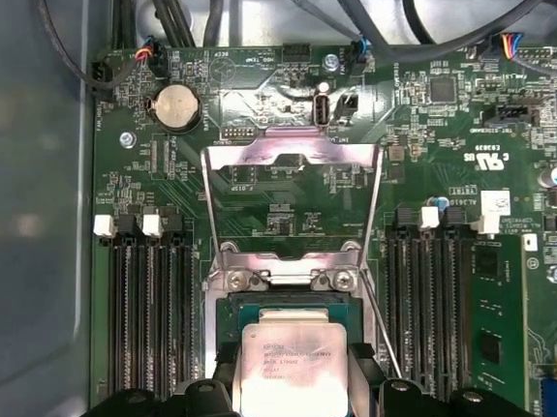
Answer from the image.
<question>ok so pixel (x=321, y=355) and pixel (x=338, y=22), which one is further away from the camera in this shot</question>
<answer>Pixel (x=338, y=22).</answer>
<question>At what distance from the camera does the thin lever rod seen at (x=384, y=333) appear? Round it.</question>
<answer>About 17 cm.</answer>
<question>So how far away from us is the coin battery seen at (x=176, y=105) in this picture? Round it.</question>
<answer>About 17 cm.</answer>
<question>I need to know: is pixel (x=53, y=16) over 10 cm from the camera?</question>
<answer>Yep.</answer>
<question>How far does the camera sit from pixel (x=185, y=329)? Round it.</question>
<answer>About 17 cm.</answer>
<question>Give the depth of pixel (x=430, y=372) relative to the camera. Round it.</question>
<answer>About 17 cm.</answer>
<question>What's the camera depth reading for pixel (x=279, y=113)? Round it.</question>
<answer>About 18 cm.</answer>
